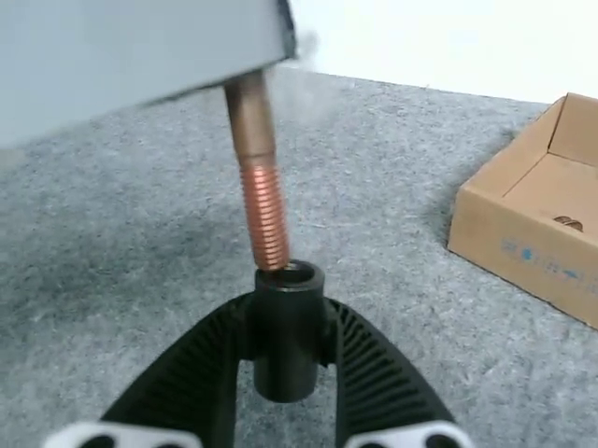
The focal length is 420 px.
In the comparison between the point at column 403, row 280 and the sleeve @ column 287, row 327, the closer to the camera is the sleeve @ column 287, row 327.
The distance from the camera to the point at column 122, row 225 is 32.9 centimeters.
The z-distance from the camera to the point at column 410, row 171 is 34.8 centimeters.
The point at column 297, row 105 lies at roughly 45.7 centimeters from the camera.
